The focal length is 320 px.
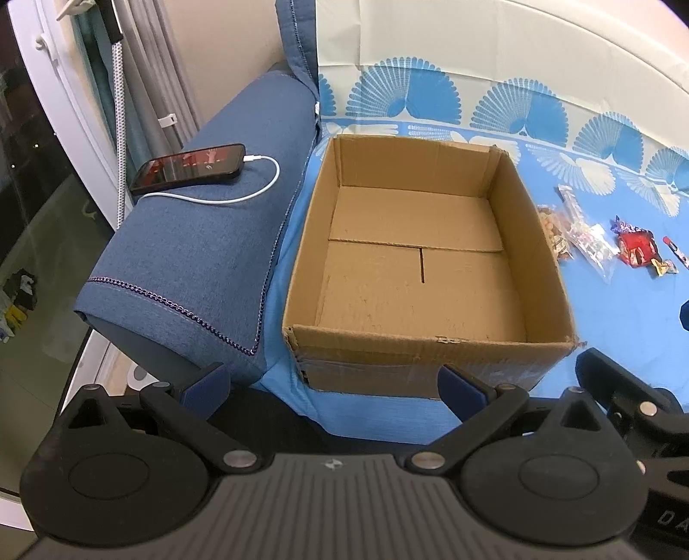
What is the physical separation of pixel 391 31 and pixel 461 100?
0.731ft

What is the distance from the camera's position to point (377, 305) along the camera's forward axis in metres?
0.384

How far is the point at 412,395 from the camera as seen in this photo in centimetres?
33.2

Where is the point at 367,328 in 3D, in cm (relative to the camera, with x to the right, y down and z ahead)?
(3.5, 4.6, 36.2)

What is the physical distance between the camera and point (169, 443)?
5.9 cm

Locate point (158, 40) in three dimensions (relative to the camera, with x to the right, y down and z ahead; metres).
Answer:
(-0.524, -0.725, 0.614)

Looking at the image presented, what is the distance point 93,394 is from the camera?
0.076 metres

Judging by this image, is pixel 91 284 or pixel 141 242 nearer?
pixel 91 284

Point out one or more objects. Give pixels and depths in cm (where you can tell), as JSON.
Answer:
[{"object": "blue padded armrest", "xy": [202, 258], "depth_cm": 31.3}, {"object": "small gold wrapper", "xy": [663, 267]}, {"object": "phone", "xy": [189, 168], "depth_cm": 36.0}, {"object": "empty brown cardboard box", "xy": [413, 258], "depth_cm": 42.9}, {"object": "slim clear stick pack", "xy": [570, 200]}, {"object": "red packet", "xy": [637, 247]}]

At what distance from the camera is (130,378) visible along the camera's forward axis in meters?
0.831

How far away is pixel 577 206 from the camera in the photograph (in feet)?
1.625

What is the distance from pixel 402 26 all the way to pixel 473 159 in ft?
1.215

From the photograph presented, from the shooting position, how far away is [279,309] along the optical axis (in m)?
0.416

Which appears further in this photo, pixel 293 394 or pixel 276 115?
pixel 276 115

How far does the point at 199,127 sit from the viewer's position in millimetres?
932

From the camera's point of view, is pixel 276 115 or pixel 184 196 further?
pixel 276 115

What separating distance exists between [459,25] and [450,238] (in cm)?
50.2

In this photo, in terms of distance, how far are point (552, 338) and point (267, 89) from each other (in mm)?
662
